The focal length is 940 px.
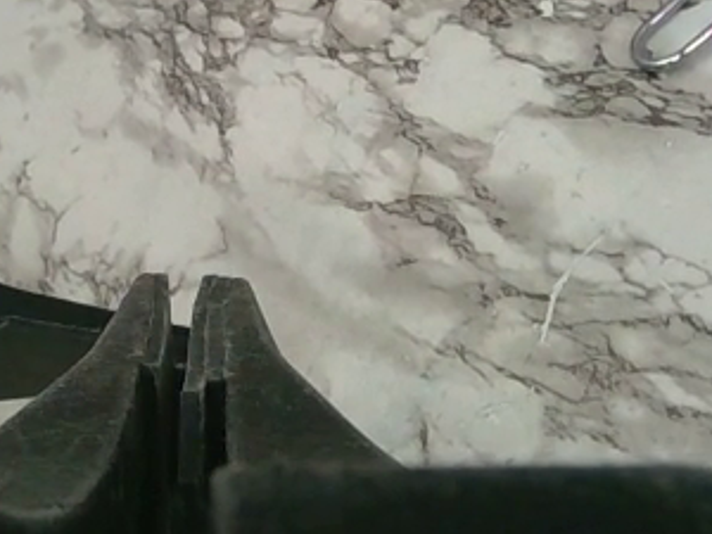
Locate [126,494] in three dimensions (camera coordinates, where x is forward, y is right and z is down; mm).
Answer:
(69, -17, 17)

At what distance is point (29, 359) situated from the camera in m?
0.184

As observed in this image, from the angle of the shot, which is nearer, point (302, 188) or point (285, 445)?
point (285, 445)

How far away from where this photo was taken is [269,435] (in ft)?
0.277

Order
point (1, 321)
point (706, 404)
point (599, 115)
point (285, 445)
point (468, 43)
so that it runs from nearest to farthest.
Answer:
point (285, 445), point (1, 321), point (706, 404), point (599, 115), point (468, 43)

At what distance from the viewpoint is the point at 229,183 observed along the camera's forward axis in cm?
40.3

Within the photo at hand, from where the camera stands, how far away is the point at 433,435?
314 mm

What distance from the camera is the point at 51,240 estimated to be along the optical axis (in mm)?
444

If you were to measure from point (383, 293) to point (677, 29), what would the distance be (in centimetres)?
13.7

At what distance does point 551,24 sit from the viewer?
0.357 meters

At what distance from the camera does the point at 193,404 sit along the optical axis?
0.093m

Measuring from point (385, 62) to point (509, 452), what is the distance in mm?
169

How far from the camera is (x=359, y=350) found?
339 mm

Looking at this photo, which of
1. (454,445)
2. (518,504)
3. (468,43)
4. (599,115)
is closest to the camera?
(518,504)

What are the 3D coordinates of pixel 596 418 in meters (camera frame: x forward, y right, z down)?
(0.293, 0.070, 0.044)

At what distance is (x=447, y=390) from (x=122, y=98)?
242 mm

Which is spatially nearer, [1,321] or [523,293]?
[1,321]

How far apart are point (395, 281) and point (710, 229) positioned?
0.344 feet

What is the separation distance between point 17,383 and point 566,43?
9.45 inches

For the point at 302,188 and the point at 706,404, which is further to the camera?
the point at 302,188

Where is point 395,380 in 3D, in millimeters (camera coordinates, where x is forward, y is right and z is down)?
(328, 12, 38)

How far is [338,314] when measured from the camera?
0.350m

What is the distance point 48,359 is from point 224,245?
20.7 centimetres
